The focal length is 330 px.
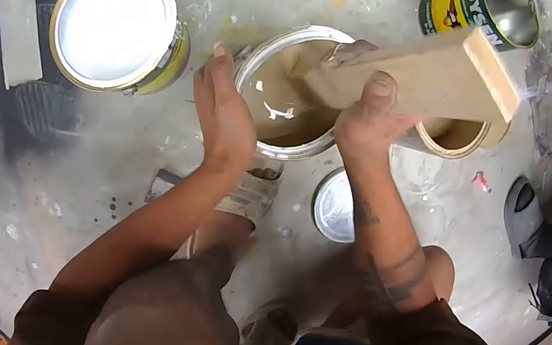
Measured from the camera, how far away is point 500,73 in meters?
0.13

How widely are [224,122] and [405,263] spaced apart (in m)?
0.24

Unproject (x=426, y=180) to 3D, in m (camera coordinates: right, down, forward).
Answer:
(0.323, 0.025, 0.665)

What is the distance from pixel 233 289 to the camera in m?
0.65

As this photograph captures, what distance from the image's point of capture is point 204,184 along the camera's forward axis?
32.7 centimetres

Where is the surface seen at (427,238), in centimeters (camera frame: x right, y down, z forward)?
(34.2, 15.7, 69.1)

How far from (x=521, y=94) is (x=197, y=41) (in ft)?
2.62

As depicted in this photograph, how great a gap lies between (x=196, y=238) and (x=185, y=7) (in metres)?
0.41

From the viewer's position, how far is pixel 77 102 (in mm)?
517

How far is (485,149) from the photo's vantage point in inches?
26.27

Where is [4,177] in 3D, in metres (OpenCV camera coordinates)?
(-0.556, 0.030, 0.519)

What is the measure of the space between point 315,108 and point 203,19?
264mm

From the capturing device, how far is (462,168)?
68.0cm

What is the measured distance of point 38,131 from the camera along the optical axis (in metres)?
0.51

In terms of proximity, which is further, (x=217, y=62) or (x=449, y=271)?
(x=449, y=271)

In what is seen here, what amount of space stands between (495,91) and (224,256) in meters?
0.44

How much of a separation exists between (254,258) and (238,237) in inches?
4.87

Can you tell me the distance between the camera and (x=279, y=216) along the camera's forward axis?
631 mm

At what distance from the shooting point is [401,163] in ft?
2.12
